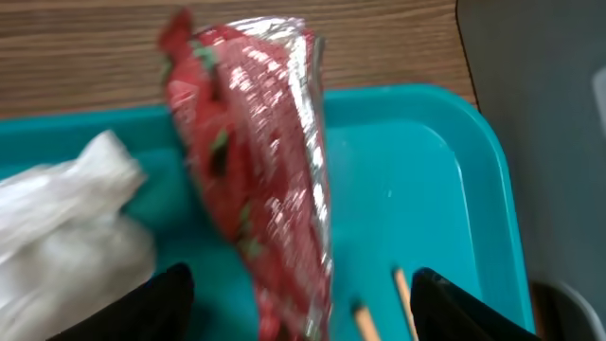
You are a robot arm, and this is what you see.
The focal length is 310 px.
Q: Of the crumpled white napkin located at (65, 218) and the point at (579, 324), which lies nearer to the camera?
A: the crumpled white napkin located at (65, 218)
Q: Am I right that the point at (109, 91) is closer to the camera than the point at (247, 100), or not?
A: no
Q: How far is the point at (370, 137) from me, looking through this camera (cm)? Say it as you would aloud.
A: sixteen centimetres
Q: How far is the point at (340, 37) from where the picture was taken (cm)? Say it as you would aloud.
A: sixteen centimetres
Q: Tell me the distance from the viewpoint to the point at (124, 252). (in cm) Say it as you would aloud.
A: eleven centimetres
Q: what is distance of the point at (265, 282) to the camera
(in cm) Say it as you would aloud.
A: eleven centimetres
